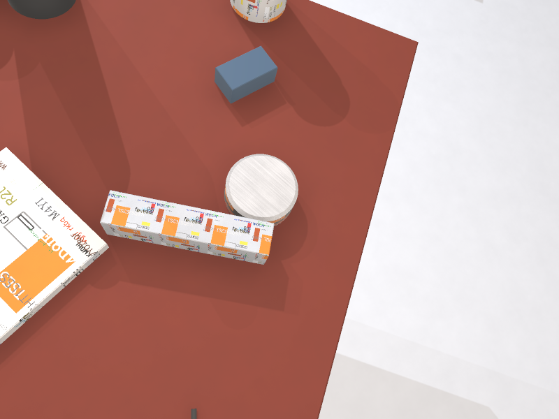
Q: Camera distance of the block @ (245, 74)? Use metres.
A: About 0.602 m.
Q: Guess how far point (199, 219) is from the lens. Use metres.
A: About 0.516 m.
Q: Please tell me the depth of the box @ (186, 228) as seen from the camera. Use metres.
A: About 0.511 m.
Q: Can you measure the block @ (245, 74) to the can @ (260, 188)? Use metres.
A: About 0.157 m.
